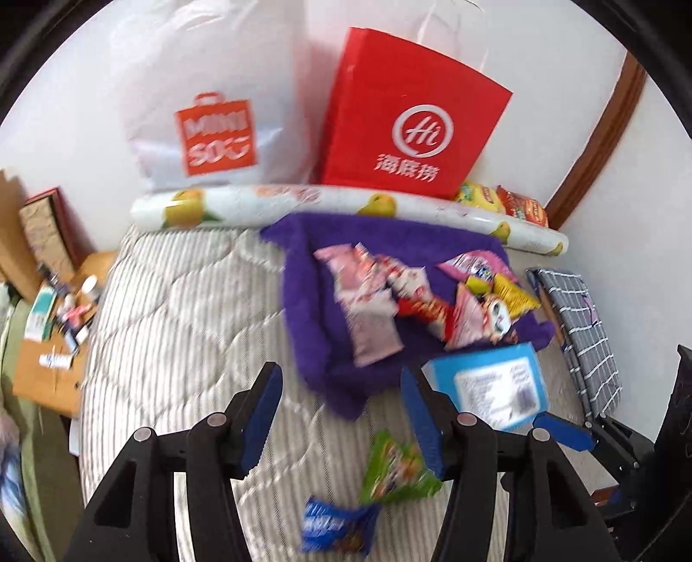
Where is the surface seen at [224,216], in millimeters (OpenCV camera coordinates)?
(-141, -101, 287)

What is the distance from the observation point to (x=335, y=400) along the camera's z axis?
0.210 metres

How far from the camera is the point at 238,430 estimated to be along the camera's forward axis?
7.1cm

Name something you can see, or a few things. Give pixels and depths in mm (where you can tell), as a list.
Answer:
- green snack pack (398, 471): 179 mm
- grey checked cloth (580, 329)
- white plastic bag (208, 130): 221 mm
- purple towel (312, 303): 249 mm
- red paper bag (411, 117): 269 mm
- pear-printed roll (346, 203): 318 mm

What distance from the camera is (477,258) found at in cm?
31.9

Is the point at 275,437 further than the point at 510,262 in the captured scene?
No

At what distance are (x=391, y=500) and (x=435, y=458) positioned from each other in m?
0.165

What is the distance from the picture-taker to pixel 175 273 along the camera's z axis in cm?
26.7

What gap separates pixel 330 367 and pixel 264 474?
11.2cm

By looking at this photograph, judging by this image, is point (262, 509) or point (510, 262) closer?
point (262, 509)

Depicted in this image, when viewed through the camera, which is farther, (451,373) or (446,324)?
(446,324)

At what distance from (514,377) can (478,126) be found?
12.98 inches

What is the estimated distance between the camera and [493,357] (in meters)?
0.229

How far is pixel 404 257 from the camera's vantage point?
1.167 feet

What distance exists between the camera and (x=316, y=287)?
0.269 metres

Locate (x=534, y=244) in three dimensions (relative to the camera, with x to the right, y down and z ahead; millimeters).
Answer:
(409, -119, 447)

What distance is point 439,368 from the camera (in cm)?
21.1

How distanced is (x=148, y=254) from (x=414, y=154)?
37.9 centimetres
